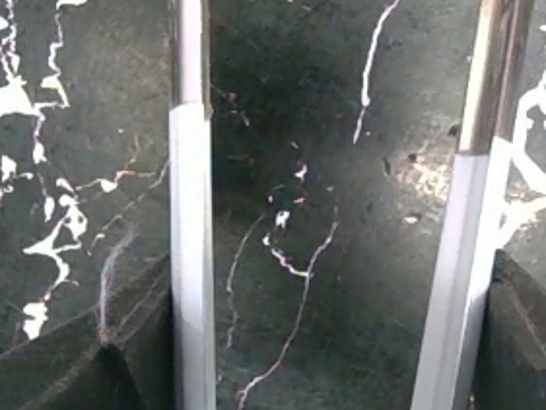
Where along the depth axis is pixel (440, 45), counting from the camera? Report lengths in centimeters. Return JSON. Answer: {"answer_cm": 20.4}
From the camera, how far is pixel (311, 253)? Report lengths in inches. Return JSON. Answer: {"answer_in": 8.8}
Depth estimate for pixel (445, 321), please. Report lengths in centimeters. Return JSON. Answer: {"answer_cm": 12.5}
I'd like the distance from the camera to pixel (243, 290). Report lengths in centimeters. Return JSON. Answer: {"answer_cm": 22.9}
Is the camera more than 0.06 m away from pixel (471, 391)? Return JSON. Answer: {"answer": true}
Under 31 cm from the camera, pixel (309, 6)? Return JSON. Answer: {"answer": true}
